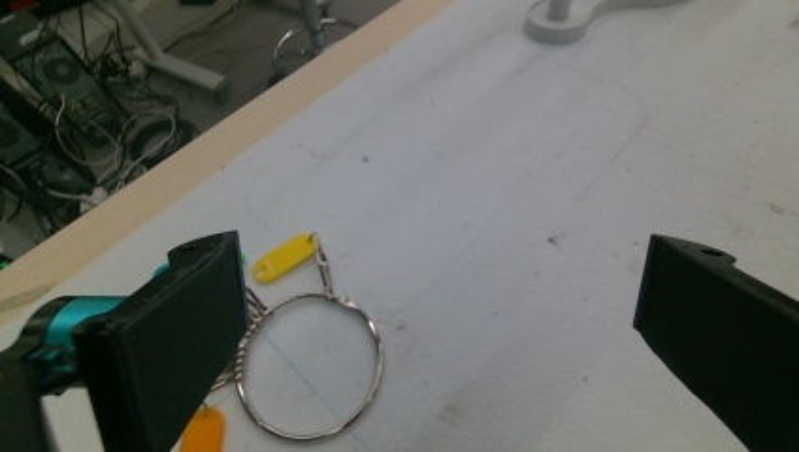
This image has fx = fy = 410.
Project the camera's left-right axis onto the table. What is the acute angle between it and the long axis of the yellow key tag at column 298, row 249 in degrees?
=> 34
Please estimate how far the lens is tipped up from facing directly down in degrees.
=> 35
